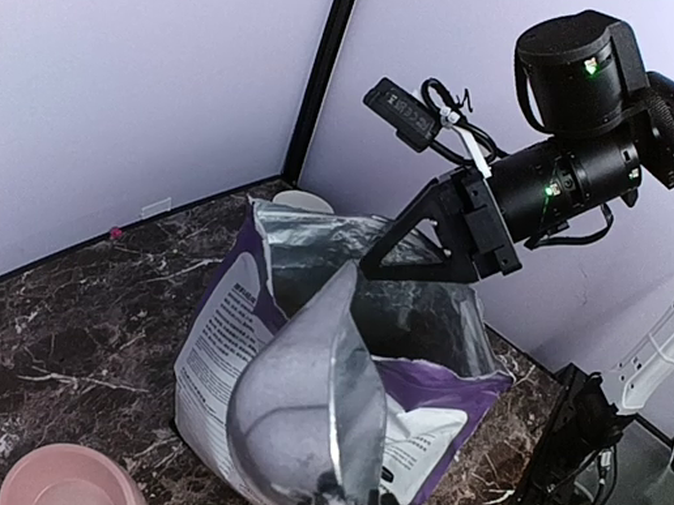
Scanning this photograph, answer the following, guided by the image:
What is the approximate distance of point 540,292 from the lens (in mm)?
758

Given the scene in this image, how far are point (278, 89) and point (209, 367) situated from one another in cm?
65.3

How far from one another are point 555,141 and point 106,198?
25.64 inches

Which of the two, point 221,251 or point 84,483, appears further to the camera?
point 221,251

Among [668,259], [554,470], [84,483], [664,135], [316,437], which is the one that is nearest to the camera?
[316,437]

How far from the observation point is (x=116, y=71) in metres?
0.547

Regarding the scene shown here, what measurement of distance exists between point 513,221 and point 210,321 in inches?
9.25

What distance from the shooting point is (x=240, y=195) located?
2.851ft

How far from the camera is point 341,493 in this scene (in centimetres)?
8.7

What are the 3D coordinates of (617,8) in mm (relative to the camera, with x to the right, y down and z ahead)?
(425, -378, 523)

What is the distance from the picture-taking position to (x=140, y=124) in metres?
0.635

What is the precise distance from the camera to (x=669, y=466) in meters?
0.601

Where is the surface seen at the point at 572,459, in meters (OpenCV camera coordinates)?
(0.345, 0.298, 0.541)

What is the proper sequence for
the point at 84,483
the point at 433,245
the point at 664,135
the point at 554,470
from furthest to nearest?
the point at 554,470 → the point at 84,483 → the point at 433,245 → the point at 664,135

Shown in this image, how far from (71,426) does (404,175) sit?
0.707 m

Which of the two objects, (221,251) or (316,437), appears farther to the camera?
(221,251)

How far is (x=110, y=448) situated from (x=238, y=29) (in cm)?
64.5

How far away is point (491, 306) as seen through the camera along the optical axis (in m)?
0.827

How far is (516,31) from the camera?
63.8 cm

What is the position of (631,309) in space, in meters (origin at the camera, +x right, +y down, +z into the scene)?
(0.507, 0.093, 0.652)

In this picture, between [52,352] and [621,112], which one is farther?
[52,352]

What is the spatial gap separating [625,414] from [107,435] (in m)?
0.629

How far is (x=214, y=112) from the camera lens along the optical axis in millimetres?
751
